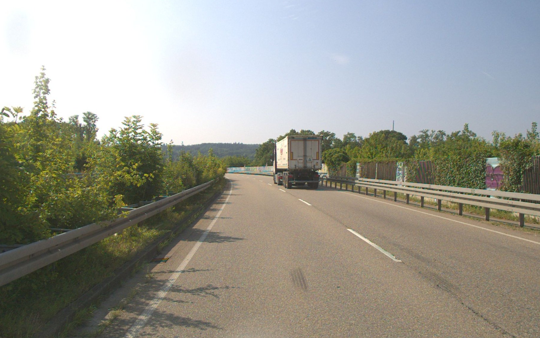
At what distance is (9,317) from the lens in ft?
14.9

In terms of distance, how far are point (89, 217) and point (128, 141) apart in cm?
564

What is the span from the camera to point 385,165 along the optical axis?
120 feet

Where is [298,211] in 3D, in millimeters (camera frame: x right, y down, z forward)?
(992, 1431, 16845)

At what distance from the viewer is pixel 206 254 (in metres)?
8.80

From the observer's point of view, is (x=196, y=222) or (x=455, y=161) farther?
(x=455, y=161)

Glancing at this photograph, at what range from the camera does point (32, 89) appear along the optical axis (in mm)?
6415

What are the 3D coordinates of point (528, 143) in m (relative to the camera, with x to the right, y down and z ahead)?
(10.14, -0.96, 18.88)

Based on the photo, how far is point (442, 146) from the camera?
1191 inches

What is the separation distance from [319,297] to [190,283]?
1836 millimetres

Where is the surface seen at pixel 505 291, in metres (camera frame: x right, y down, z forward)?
(3.02, 1.50, 6.19)

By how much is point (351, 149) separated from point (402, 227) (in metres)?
42.7

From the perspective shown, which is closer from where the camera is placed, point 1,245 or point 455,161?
point 1,245

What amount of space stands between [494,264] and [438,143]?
2511 cm

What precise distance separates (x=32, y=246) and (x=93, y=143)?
51923mm

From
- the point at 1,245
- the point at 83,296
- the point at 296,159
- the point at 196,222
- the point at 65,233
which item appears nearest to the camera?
the point at 1,245

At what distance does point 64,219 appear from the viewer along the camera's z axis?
6844 mm

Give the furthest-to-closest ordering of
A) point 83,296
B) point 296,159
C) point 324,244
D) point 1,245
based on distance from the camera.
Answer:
1. point 296,159
2. point 324,244
3. point 83,296
4. point 1,245

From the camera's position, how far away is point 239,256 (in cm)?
854

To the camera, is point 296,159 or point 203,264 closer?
point 203,264

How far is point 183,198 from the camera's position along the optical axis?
16.1m

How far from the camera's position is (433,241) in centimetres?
1024

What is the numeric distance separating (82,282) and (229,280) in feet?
6.41
